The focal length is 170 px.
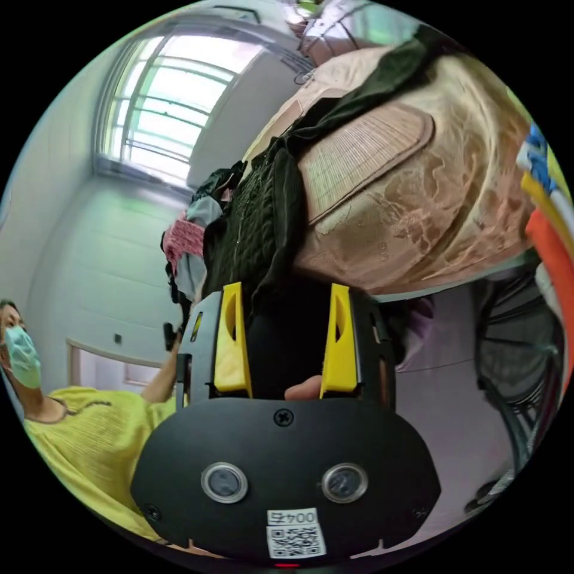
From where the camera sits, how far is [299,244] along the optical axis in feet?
0.88

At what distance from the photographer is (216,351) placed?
2.78 inches

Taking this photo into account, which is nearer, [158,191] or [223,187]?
[223,187]

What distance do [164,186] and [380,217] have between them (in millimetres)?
3501

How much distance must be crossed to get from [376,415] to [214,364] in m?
0.07

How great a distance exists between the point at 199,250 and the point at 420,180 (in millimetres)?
1097

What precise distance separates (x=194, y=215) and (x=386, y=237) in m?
1.16

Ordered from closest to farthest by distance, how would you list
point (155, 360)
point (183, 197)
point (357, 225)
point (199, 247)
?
point (357, 225)
point (199, 247)
point (155, 360)
point (183, 197)

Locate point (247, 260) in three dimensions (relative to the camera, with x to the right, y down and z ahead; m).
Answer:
(-0.099, -0.073, 0.395)

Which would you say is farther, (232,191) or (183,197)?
(183,197)

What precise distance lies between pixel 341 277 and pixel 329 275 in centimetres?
1.9

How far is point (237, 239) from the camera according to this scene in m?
0.53

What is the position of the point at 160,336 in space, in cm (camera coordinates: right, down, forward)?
(-178.5, 64.0, 187.0)

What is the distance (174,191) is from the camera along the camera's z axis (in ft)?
7.43

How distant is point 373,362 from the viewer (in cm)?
6.7

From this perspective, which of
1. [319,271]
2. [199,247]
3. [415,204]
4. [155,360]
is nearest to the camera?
[415,204]

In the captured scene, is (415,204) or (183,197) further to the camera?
(183,197)

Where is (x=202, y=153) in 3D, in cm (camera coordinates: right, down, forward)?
(-129.8, -206.7, 180.2)

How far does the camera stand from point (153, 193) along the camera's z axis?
6.772ft

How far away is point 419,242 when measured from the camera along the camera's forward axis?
16.3cm

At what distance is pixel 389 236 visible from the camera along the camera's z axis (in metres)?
0.18

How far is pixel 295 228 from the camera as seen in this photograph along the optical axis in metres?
0.26

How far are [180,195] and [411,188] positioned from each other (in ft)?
11.29
